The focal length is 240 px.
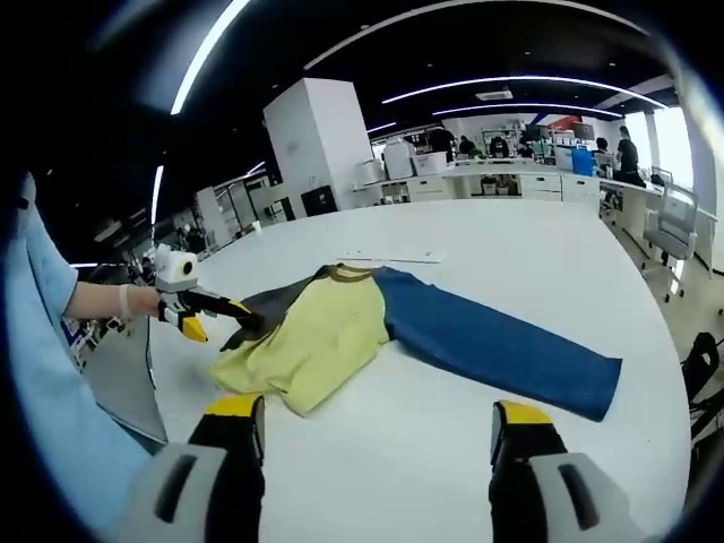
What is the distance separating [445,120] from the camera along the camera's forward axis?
526.2 cm

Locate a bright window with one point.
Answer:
[684,136]

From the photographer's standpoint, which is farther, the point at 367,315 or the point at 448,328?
the point at 367,315

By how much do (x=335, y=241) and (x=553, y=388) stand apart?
0.751 m

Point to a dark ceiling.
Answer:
(475,35)

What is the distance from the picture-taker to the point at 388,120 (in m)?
5.121

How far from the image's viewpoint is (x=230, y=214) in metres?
5.393

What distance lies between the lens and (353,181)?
2913 mm

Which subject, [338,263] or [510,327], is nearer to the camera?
[510,327]

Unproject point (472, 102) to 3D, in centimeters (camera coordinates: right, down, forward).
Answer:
(249.5, -480.2, 434.2)

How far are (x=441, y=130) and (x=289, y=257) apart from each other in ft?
13.626

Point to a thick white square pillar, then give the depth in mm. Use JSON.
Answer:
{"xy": [322, 141], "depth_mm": 2448}

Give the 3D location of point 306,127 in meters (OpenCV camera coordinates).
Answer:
(-0.867, -2.039, 2.405)

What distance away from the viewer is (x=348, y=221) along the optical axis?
104.2 cm

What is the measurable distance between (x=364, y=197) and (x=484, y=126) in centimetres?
484.7

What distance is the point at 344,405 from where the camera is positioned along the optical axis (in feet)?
0.785

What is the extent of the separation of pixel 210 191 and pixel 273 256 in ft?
20.050

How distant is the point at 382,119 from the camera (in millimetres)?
5062

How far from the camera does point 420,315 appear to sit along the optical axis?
340 millimetres

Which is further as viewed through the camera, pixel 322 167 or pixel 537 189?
pixel 322 167
